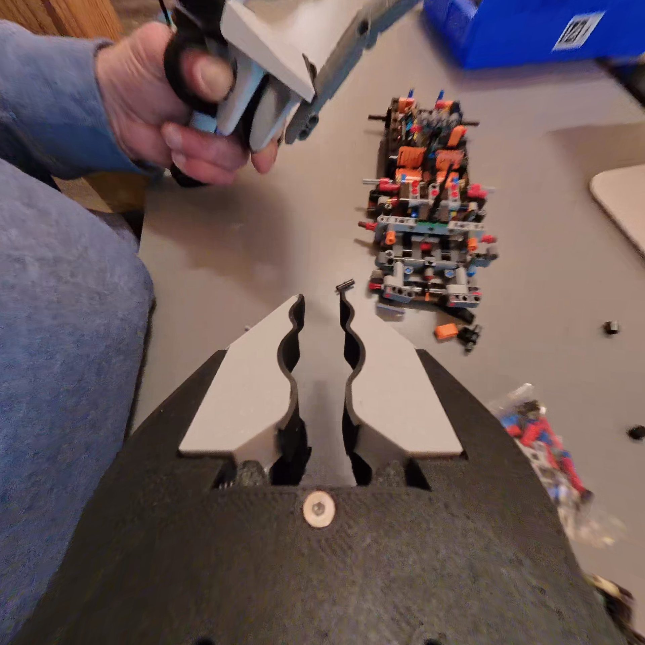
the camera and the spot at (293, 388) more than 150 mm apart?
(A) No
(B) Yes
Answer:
(A)
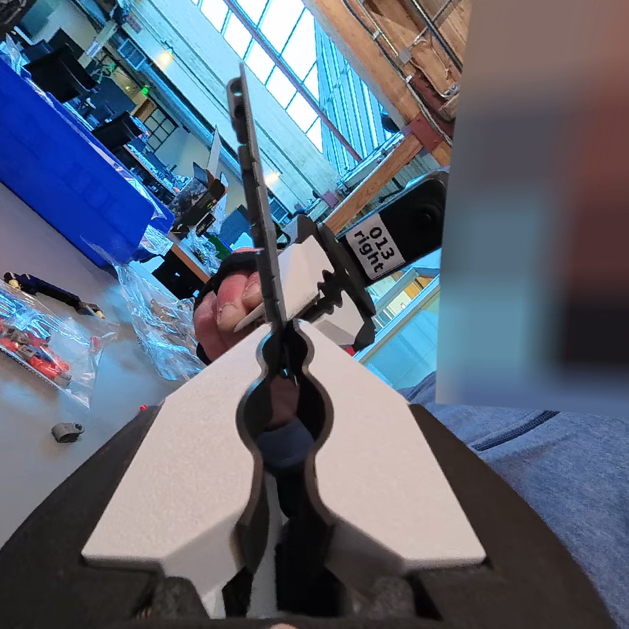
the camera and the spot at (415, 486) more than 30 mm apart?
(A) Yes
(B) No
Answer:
(A)
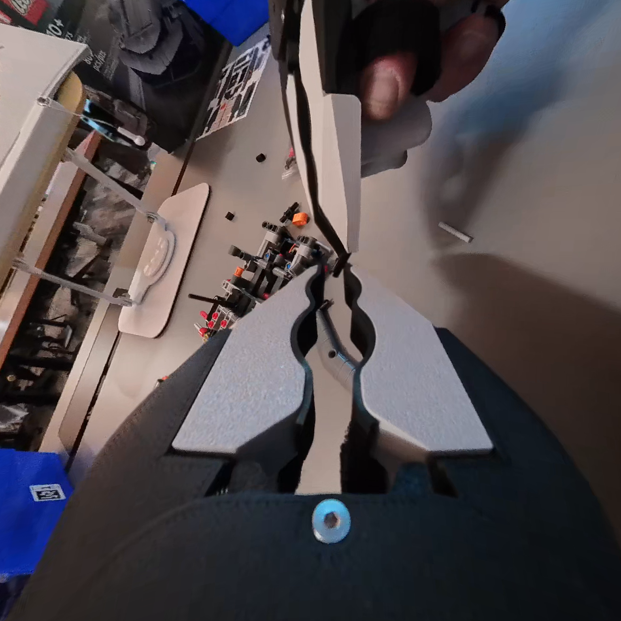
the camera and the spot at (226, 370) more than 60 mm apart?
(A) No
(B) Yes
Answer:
(B)
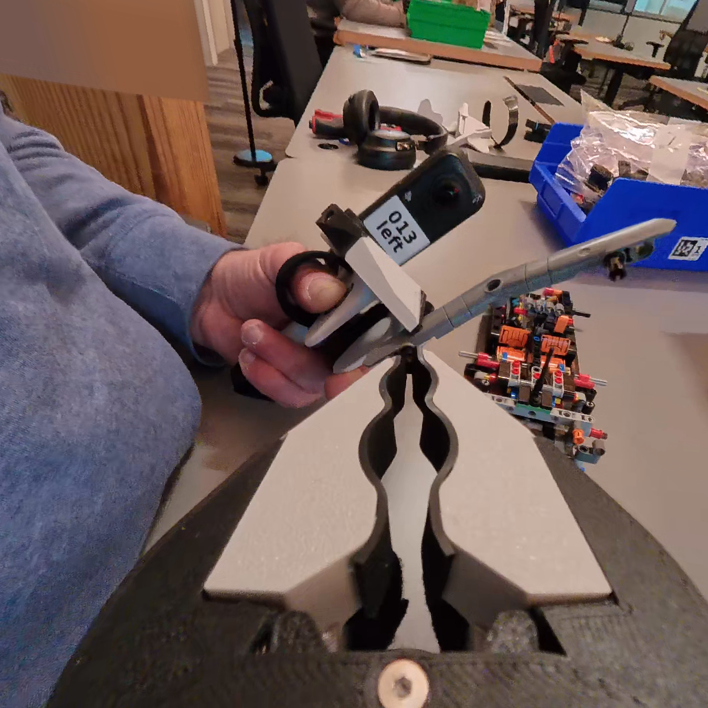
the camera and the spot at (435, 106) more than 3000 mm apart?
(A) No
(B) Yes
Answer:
(A)
